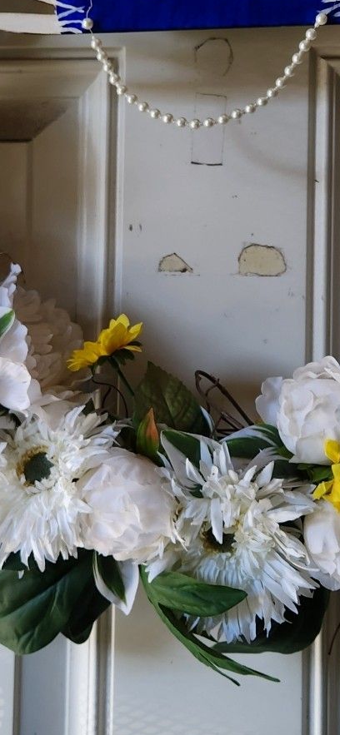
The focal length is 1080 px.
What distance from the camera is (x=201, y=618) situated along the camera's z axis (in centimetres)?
75

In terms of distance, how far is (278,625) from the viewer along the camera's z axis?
2.51ft

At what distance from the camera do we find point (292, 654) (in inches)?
33.1

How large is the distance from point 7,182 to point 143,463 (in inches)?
11.8

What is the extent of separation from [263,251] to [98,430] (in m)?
0.22

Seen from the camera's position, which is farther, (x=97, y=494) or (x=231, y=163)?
(x=231, y=163)

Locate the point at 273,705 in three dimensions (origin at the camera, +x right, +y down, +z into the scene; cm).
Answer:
(8, 26, 85)

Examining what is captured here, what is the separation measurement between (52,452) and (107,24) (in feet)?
1.02

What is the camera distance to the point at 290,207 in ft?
2.81

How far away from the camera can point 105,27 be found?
30.6 inches

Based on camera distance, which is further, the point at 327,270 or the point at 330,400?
the point at 327,270

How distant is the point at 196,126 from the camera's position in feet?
2.70

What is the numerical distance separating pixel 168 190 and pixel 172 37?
12cm

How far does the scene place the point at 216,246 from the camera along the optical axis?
2.84ft

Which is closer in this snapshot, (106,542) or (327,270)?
(106,542)

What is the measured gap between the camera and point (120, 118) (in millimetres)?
881

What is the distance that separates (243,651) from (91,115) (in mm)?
440

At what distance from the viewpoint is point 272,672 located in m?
0.85

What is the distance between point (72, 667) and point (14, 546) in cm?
20

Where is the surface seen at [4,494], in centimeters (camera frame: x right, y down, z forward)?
(-11, 9, 74)

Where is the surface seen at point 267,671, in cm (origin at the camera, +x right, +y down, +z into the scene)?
(8, 24, 85)
